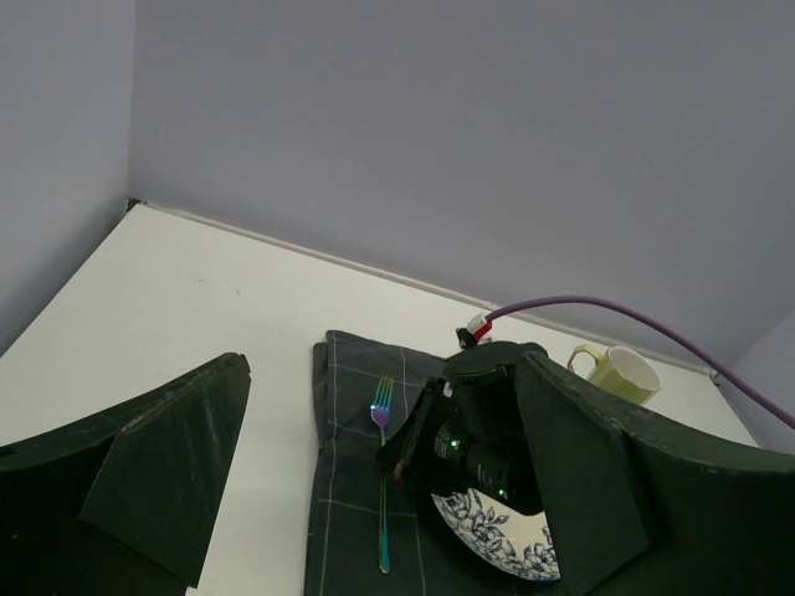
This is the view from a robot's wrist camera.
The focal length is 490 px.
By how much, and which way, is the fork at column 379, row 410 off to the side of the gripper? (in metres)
0.019 m left
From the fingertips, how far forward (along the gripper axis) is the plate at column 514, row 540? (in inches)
~1.8 in
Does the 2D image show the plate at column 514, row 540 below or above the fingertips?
below
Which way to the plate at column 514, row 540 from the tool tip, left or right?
right
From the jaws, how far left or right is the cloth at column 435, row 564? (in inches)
1.5 in right
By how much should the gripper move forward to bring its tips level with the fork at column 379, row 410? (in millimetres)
~182 mm
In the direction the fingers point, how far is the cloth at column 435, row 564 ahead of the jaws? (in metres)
~0.016 m
